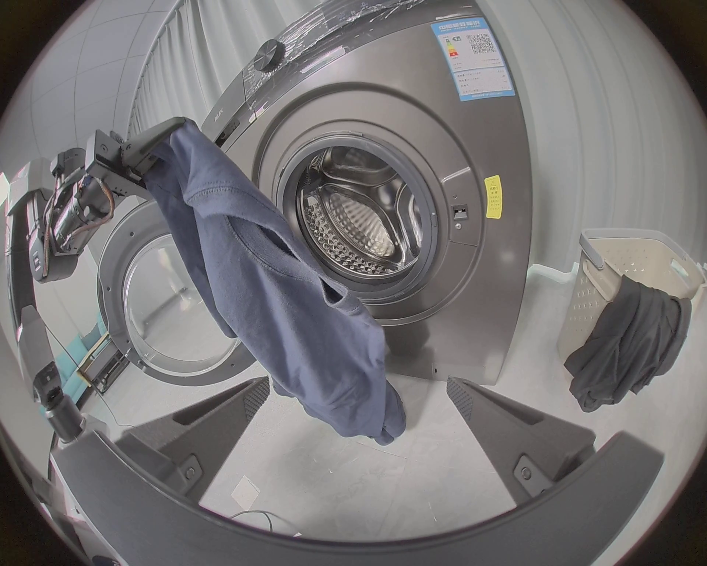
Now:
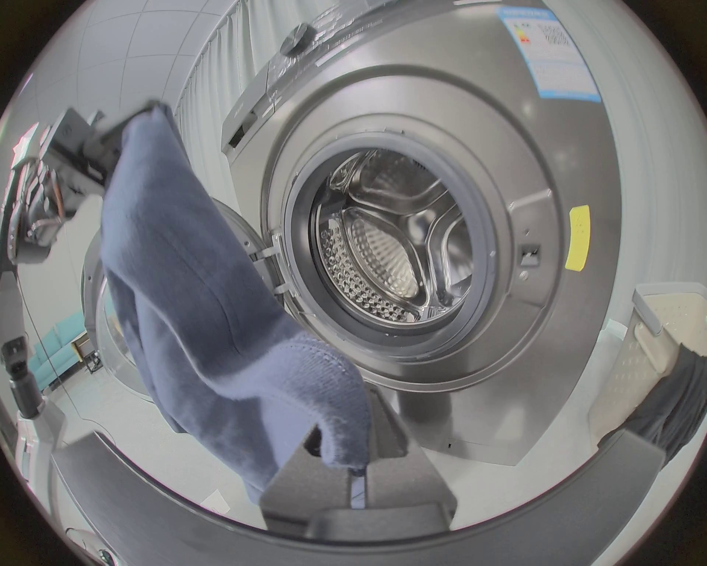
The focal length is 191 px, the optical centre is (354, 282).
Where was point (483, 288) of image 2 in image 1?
[431, 238]
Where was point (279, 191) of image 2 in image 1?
[267, 183]
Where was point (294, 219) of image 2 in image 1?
[284, 204]
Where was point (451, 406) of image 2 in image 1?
[429, 336]
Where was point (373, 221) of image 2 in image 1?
[348, 193]
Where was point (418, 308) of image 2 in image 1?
[396, 265]
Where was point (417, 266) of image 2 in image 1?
[390, 228]
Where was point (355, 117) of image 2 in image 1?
[325, 122]
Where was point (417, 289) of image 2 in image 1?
[394, 248]
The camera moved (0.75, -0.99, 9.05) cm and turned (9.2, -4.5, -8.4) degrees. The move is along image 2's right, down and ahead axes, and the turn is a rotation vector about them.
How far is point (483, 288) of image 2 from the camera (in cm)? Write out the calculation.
Match in image 1: (431, 238)
Lens distortion: too large to triangulate
Depth ≈ 17.4 cm
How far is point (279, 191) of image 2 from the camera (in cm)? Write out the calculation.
Match in image 1: (267, 183)
Lens distortion: too large to triangulate
Depth ≈ 29.8 cm
